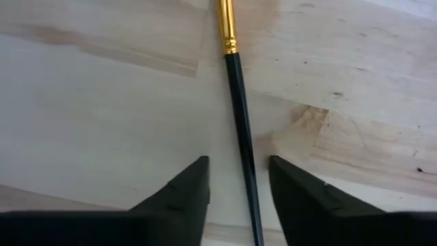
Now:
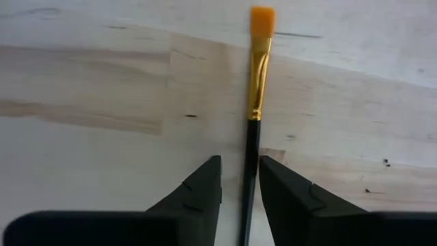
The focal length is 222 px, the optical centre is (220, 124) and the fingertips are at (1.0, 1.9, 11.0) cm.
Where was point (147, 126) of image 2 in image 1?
[181, 67]
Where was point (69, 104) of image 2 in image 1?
[103, 35]
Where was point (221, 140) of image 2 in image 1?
[260, 89]
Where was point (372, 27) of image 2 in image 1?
out of view
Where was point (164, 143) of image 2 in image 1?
[198, 88]
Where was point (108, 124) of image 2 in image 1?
[142, 61]
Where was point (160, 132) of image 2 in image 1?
[195, 75]
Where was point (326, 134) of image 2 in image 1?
[379, 95]
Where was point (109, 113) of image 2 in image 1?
[143, 48]
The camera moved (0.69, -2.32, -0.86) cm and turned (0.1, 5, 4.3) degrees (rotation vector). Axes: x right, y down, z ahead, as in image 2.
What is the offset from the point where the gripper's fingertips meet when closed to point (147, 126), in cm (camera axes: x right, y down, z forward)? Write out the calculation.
In image 1: (181, 67)
Lens distortion: small
With the camera's turn undone = (181, 67) rotated by (-0.1, -5, -4.3) degrees = (156, 70)
Shift in y = 70 - 126 = -56 px
Pixels from centre = 70 - 124 = -54 px
Depth = (focal length · move down - pixels from centre · move ahead) / shift = (222 · (-2.32) - (-54) · (-0.86)) / (-56) = (-515.04 - 46.44) / (-56) = -561.48 / (-56) = 10.0 cm
Right of the camera = (x - centre x) · depth / focal length = (147 - 220) · 10.0 / 222 = -3.3 cm
Down from the camera = (y - centre y) · depth / focal length = (126 - 124) · 10.0 / 222 = 0.1 cm
From the fingertips = (right, down, depth) - fingertips = (-3.3, 0.1, 10.0) - (1.0, 1.9, 11.0) = (-4.3, -1.8, -1.0) cm
Between the fingers? no
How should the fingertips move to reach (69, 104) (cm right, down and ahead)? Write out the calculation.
In image 1: (103, 35)
Lens distortion: small
With the camera's turn undone = (103, 35) rotated by (-0.1, -5, -4.3) degrees = (70, 41)
Shift in y = 41 - 104 = -63 px
Pixels from centre = 41 - 124 = -83 px
Depth = (focal length · move down - pixels from centre · move ahead) / shift = (222 · (-2.32) - (-83) · (-0.86)) / (-63) = (-515.04 - 71.38) / (-63) = -586.42 / (-63) = 9.3 cm
Right of the camera = (x - centre x) · depth / focal length = (69 - 220) · 9.3 / 222 = -6.3 cm
Down from the camera = (y - centre y) · depth / focal length = (104 - 124) · 9.3 / 222 = -0.8 cm
From the fingertips = (right, down, depth) - fingertips = (-6.3, -0.8, 9.3) - (1.0, 1.9, 11.0) = (-7.3, -2.7, -1.7) cm
Between the fingers? no
